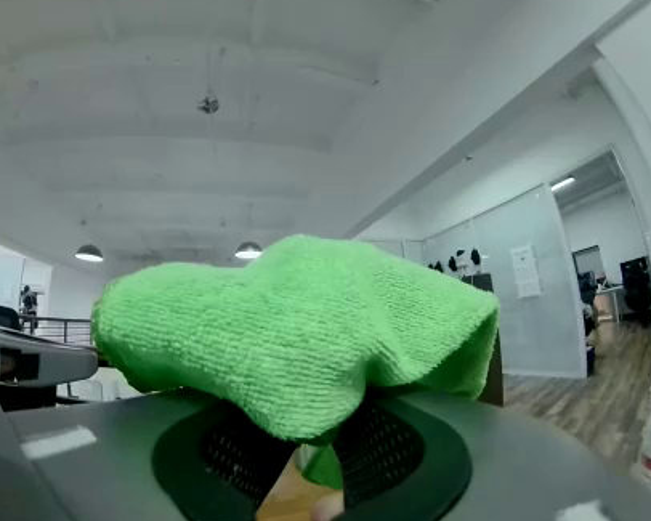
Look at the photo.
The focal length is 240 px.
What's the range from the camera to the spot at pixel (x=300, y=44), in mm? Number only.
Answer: 1917
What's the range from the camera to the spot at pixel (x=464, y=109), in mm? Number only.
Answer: 1323
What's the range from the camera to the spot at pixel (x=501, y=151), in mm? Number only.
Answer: 2758
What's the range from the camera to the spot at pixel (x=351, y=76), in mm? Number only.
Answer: 2201
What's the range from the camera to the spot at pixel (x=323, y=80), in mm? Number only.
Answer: 2252
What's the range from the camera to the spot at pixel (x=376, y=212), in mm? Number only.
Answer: 2563
